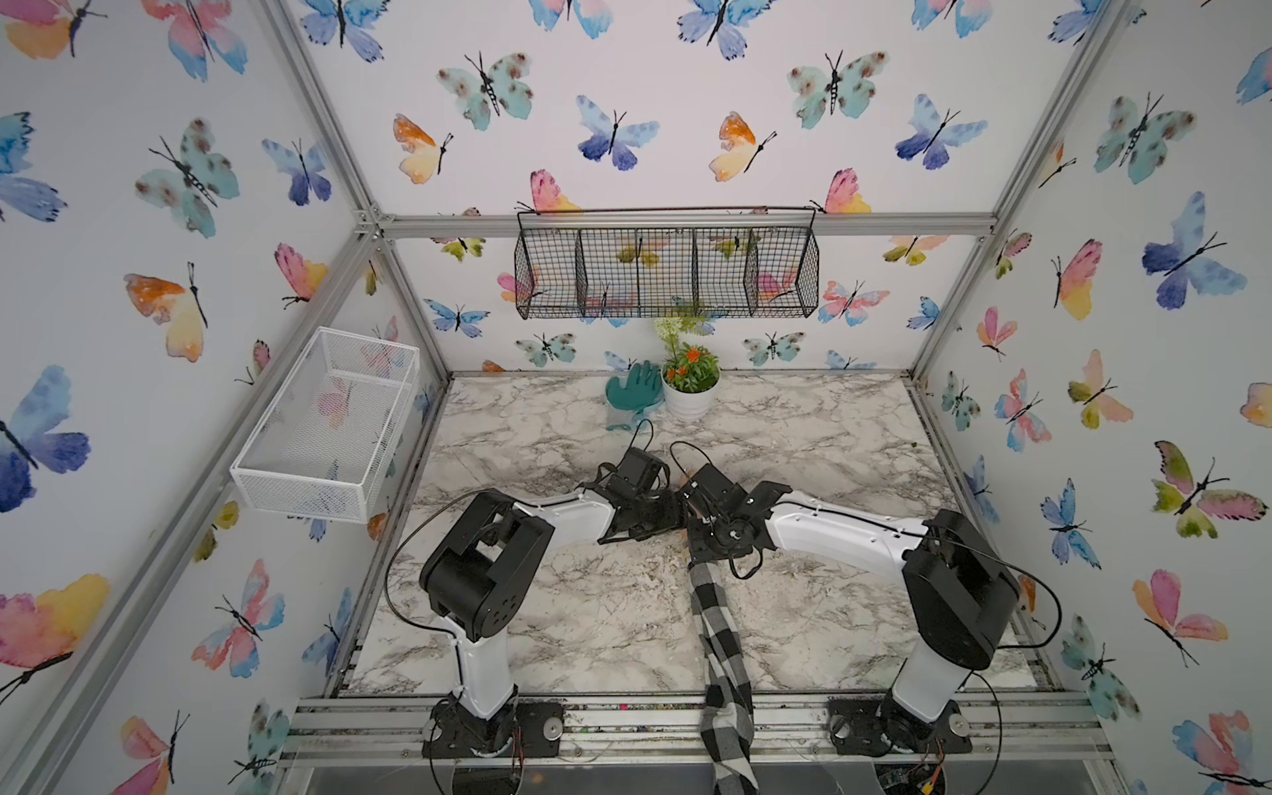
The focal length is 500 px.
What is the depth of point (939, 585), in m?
0.455
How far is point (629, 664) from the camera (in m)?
0.818
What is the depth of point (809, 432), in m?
1.128
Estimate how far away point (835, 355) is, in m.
1.243
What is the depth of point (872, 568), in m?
0.529
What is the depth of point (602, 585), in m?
0.903
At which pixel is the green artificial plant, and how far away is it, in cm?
(689, 368), 100.1 cm
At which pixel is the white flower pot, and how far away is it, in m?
(684, 405), 1.090 m
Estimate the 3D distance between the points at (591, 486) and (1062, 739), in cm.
80.4
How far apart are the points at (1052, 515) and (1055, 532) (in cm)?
3.0
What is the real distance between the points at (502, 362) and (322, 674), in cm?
73.7
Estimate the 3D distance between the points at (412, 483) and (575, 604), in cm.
49.0
